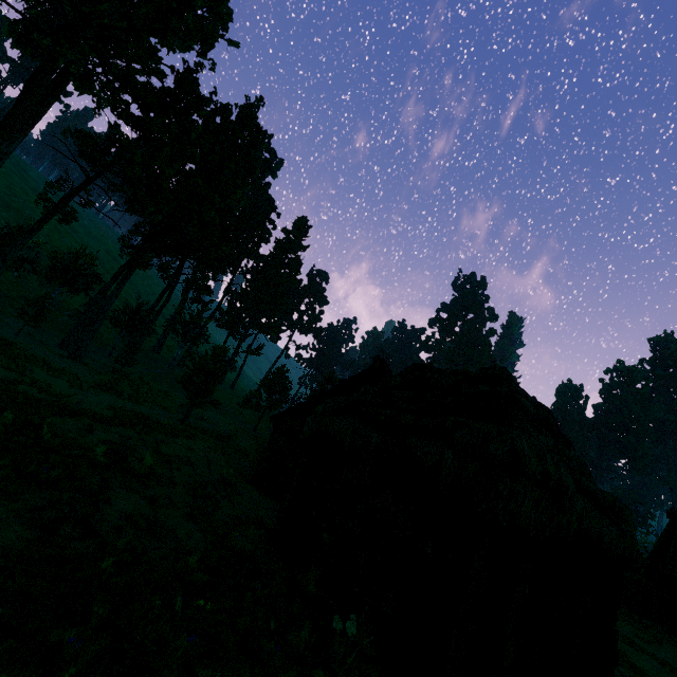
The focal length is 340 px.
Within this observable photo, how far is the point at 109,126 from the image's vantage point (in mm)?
24328

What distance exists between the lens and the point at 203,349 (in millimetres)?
75688

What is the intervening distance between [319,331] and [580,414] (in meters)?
63.8

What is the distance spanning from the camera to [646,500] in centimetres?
7512

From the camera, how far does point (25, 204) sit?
56.3m

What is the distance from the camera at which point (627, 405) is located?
73438 mm

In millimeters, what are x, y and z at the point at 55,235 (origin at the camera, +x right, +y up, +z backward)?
(-47439, 17291, -56750)

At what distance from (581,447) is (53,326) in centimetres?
9517

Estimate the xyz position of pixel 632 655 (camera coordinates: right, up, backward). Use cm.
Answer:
(1353, -1460, -1560)

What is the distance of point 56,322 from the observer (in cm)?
4031

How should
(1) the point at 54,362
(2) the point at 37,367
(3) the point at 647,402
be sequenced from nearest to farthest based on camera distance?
(2) the point at 37,367
(1) the point at 54,362
(3) the point at 647,402

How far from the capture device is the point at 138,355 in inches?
1769

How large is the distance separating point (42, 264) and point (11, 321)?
70.5 ft

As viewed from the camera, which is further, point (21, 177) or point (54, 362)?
point (21, 177)

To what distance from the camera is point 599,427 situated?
244 feet

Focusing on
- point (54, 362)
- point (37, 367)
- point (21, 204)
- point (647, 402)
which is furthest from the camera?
point (647, 402)

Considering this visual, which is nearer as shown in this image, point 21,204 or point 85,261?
point 85,261

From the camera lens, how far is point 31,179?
2793 inches

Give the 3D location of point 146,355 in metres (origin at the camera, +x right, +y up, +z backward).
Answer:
(-26.43, -2.40, -46.59)

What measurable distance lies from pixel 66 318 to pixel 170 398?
21.4 meters

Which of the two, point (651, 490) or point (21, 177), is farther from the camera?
point (651, 490)

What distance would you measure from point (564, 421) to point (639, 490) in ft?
79.5

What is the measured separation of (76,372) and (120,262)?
62695 mm
